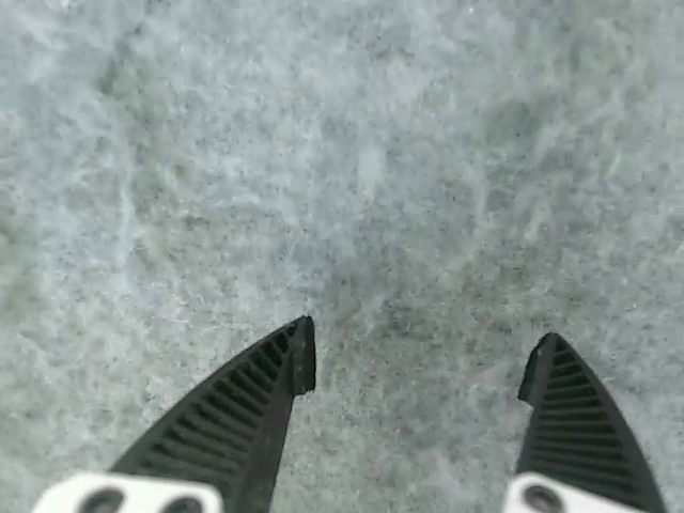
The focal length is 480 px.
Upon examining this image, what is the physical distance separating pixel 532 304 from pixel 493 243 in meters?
0.02

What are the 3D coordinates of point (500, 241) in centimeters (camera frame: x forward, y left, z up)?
(14.6, -4.9, 0.3)

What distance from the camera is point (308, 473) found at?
149mm

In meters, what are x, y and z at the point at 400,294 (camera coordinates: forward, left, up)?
(0.146, -0.019, -0.013)

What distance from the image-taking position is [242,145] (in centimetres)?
13.9

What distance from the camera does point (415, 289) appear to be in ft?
0.48

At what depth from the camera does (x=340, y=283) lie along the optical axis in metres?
0.14

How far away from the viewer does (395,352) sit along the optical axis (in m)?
0.15

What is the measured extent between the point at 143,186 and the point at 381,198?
68 mm

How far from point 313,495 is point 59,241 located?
0.350 ft

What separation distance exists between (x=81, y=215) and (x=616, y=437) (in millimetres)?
140

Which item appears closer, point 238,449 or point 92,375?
point 238,449

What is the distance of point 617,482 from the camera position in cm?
7.9

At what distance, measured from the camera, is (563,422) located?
3.64 inches

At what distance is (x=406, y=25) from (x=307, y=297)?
0.274 feet

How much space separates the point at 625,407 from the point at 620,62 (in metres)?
0.11

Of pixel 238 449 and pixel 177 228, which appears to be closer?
pixel 238 449

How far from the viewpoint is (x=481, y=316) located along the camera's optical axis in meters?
0.15

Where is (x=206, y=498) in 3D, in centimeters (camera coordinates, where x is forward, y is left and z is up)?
(7.2, 1.9, -3.7)

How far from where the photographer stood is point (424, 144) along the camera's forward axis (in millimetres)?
142
